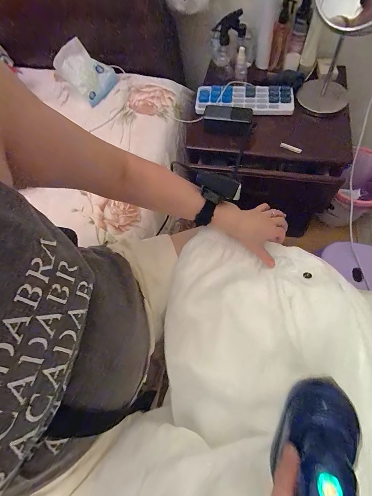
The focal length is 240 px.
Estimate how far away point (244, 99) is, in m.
0.693
